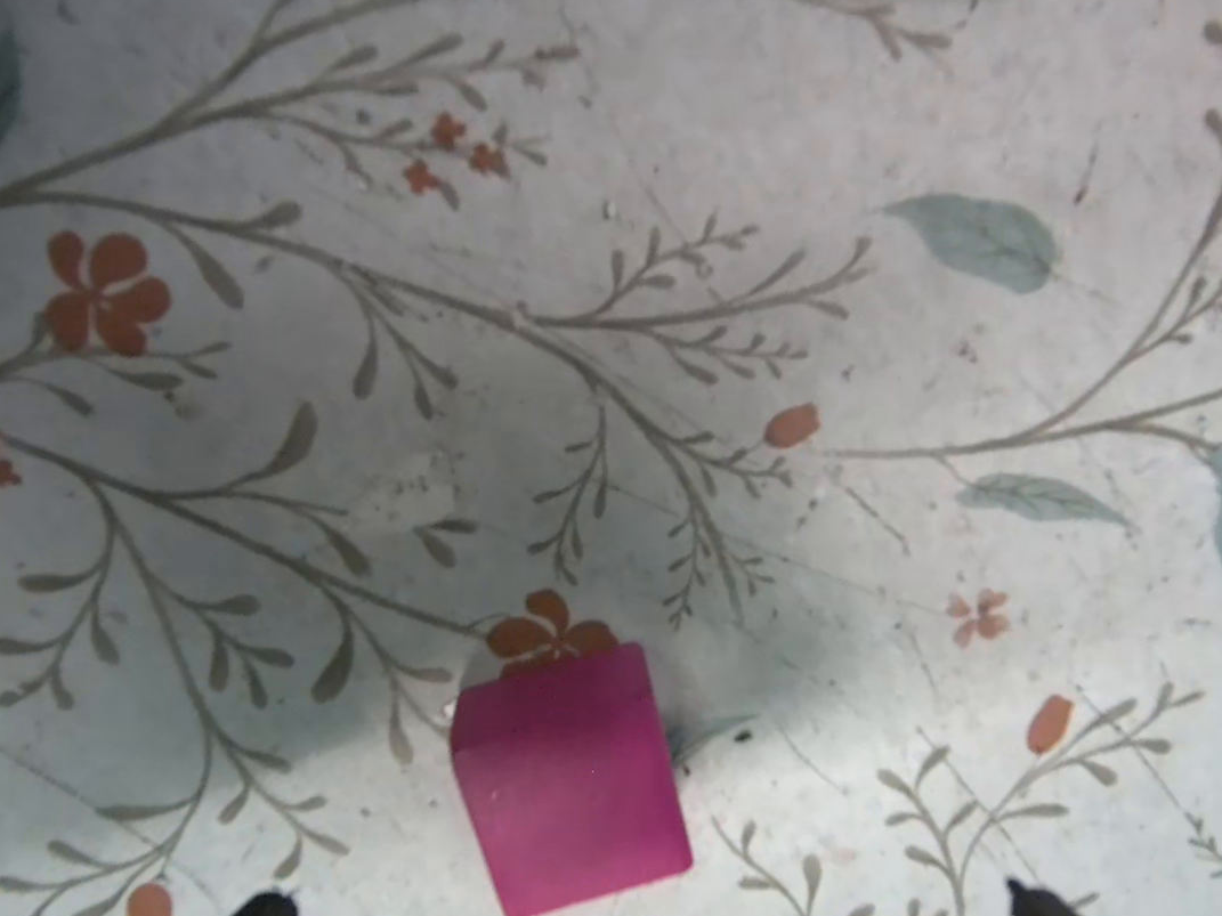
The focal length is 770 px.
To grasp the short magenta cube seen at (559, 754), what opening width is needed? 2.9 centimeters
